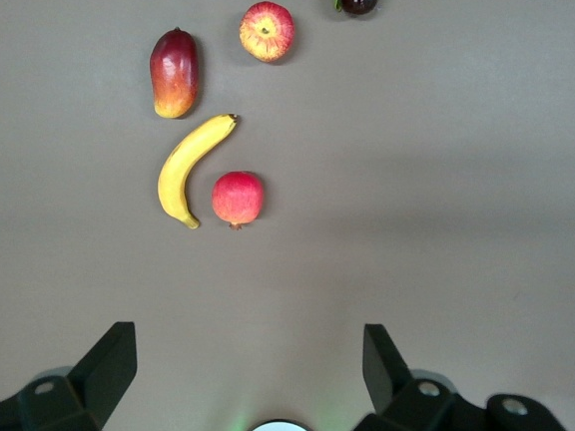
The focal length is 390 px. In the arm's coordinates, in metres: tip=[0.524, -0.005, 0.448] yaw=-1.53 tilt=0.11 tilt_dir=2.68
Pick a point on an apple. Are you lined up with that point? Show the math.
Apple: pixel (267, 31)
Where the gripper would land: (282, 184)
Error right in the image ≈ -0.015 m
Error up in the image ≈ 0.213 m
Image right, in the arm's axes = (cos(yaw), sin(yaw)) = (cos(-1.53), sin(-1.53)) = (0.041, -0.999)
Image up, in the arm's axes = (-sin(yaw), cos(yaw)) = (0.999, 0.041)
Move = error right · image right + error up · image up = -0.015 · (0.041, -0.999) + 0.213 · (0.999, 0.041) = (0.212, 0.024) m
Target = tip + move = (0.524, -0.005) + (0.212, 0.024) = (0.736, 0.019) m
Length of the move = √(0.212² + 0.024²) = 0.213 m
Lined up (within 0.02 m)? 0.213 ≥ 0.02, so no
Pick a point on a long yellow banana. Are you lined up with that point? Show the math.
Long yellow banana: pixel (189, 168)
Where the gripper would land: (282, 184)
Error right in the image ≈ -0.139 m
Error up in the image ≈ 0.031 m
Image right, in the arm's axes = (cos(yaw), sin(yaw)) = (cos(-1.53), sin(-1.53)) = (0.041, -0.999)
Image up, in the arm's axes = (-sin(yaw), cos(yaw)) = (0.999, 0.041)
Move = error right · image right + error up · image up = -0.139 · (0.041, -0.999) + 0.031 · (0.999, 0.041) = (0.025, 0.140) m
Target = tip + move = (0.524, -0.005) + (0.025, 0.140) = (0.549, 0.135) m
Length of the move = √(0.025² + 0.140²) = 0.142 m
Lined up (within 0.02 m)? 0.142 ≥ 0.02, so no
